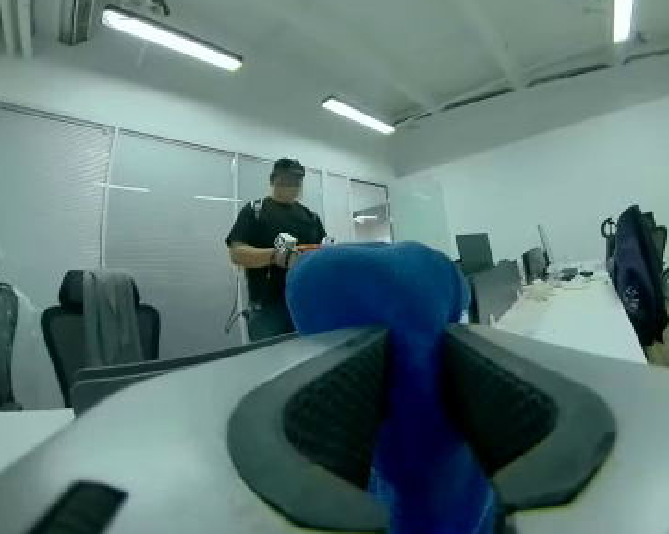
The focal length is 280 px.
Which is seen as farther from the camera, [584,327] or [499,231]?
[499,231]

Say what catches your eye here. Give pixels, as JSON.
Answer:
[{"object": "cloth", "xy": [409, 462]}]

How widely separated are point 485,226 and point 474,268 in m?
2.361

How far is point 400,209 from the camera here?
4169 millimetres

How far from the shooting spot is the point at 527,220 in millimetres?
2957

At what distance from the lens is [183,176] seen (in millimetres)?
2374

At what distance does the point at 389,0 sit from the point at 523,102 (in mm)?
2423

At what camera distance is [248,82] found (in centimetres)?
265.9

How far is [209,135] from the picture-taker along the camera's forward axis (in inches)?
97.91

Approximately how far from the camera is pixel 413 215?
13.226 ft

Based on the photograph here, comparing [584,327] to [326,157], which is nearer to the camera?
[584,327]

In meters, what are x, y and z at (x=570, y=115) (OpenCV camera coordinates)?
(2.985, -1.843, 2.378)

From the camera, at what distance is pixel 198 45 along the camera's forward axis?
162.1 centimetres

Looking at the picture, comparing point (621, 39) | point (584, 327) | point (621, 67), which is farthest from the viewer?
point (621, 67)

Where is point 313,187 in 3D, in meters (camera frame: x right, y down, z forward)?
(-0.274, -0.929, 3.280)

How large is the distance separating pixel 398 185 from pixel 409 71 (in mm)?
1775

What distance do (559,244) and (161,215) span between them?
4.190 m

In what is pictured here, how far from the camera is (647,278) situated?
73.4 cm
